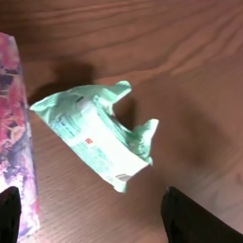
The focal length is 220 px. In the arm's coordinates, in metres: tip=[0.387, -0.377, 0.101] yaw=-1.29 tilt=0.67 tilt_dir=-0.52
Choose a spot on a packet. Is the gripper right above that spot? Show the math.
Packet: pixel (99, 135)
Spot straight below the gripper: (29, 159)
Error right in the picture ≈ 0.043 m
Error up in the picture ≈ 0.023 m
Picture right, in the arm's axes = (cos(yaw), sin(yaw)) = (cos(-1.29), sin(-1.29)) = (0.277, -0.961)
Picture up, in the arm's axes = (-sin(yaw), cos(yaw)) = (0.961, 0.277)
Move = error right × picture right + error up × picture up = 0.043 × (0.277, -0.961) + 0.023 × (0.961, 0.277) = (0.034, -0.035) m
New position = tip + move = (0.387, -0.377) + (0.034, -0.035) = (0.421, -0.412) m
Length of the move = √(0.034² + (-0.035)²) = 0.049 m
Lined up (within 0.02 m)? 0.049 ≥ 0.02, so no
